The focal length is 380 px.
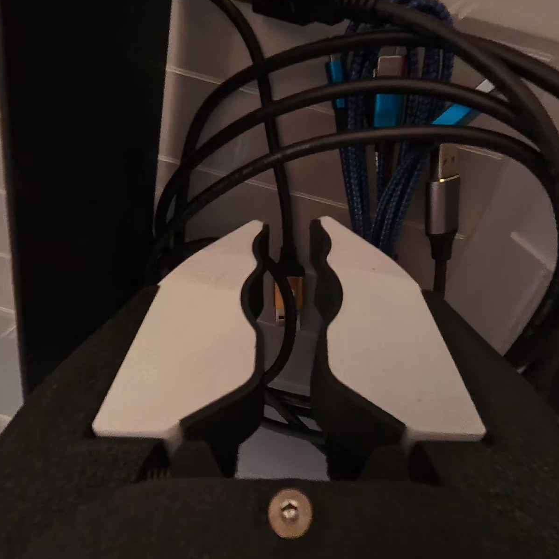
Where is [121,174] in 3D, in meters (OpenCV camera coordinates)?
(-0.052, -0.035, 0.124)

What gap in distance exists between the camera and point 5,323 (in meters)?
0.208

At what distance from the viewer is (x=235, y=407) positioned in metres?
0.071

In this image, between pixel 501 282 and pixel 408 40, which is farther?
pixel 501 282

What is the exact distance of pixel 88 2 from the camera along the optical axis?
84mm

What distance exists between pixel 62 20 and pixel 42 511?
0.301ft

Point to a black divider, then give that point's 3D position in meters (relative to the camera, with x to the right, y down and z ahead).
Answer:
(74, 91), at (-0.049, -0.046, 0.090)

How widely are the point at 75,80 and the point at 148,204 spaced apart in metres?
0.067

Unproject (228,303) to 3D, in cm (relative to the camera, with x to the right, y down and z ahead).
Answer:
(-1.2, 0.5, 9.0)

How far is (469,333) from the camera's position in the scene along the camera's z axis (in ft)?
0.270

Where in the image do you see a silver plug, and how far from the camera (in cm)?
[441, 193], 13.1 cm

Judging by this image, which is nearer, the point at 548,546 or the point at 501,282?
the point at 548,546

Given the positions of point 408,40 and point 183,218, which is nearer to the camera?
point 408,40

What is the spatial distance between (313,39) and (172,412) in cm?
12.5

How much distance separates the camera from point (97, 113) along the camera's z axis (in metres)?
0.101

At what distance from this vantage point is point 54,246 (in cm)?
10.1

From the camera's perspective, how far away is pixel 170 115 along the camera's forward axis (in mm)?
146

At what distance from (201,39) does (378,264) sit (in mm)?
104

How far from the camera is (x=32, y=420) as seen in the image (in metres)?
0.068
